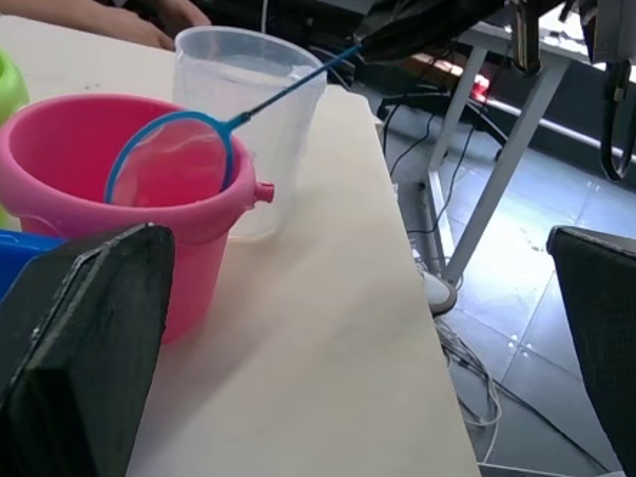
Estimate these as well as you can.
How far from the camera would you say the spot at pixel (x=257, y=376) is? Tell me briefly.
Roughly 28.8 cm.
How far from the camera would you say the spot at pixel (x=202, y=354) is? Tell me briefly.
Roughly 29.2 cm.
How far from the camera would you say the spot at pixel (x=365, y=171) is? Tell me briefly.
Roughly 52.7 cm.
How far from the camera would you say the spot at pixel (x=179, y=381) is? Tell me briefly.
Roughly 27.3 cm.
How far from the camera would you say the spot at pixel (x=304, y=417) is? Tell me briefly.
Roughly 27.2 cm.
How far from the camera would you say the spot at pixel (x=53, y=333) is? Tell me briefly.
Roughly 6.0 cm.
